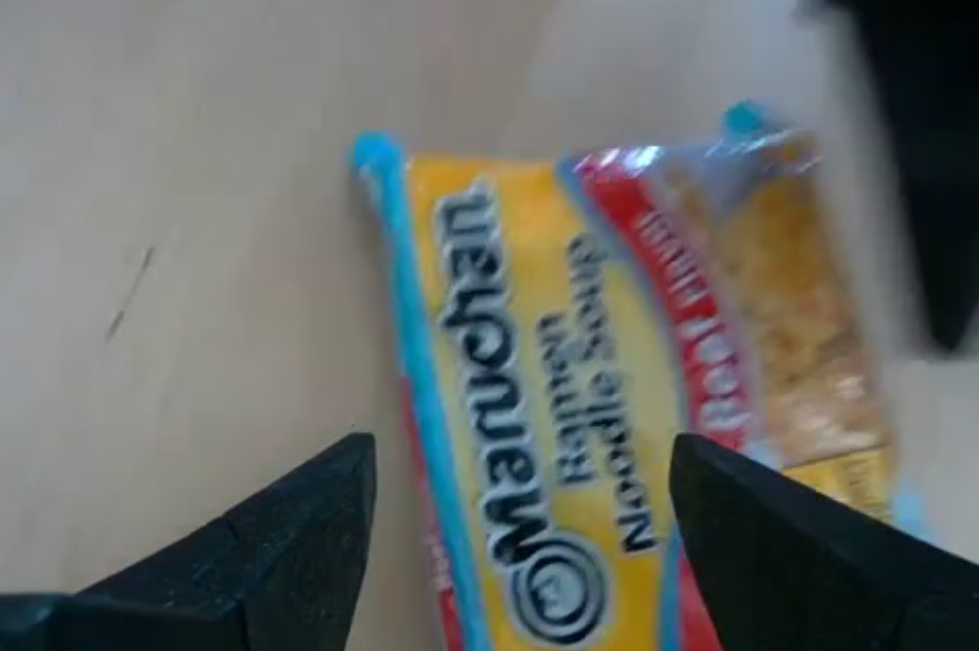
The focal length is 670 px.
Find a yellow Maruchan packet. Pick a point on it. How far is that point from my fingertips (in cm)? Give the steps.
Where the fingertips would meet: at (521, 459), depth ≈ 11.0 cm
Yellow Maruchan packet: at (625, 314), depth ≈ 15.6 cm
Forward = object depth - fingertip depth = 15.6 - 11.0 = 4.6 cm
Right of the fingertips ≈ 2.9 cm
Down from the fingertips ≈ -2.6 cm
Distance = √(forward² + right² + down²) = √(4.6² + 2.9² + (-2.6)²) = 6.0 cm
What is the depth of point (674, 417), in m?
0.153
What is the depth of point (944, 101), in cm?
13.1
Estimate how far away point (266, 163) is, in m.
0.172
